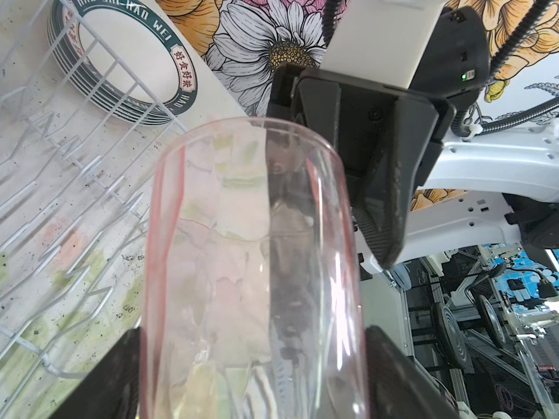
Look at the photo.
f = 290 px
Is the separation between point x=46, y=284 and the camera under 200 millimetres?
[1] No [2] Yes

1

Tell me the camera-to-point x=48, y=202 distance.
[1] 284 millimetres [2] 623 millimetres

1

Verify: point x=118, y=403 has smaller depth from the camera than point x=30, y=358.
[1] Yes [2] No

1

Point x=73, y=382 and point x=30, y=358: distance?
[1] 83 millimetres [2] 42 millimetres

2

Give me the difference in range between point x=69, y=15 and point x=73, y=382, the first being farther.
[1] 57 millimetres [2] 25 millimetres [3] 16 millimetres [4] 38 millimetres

1

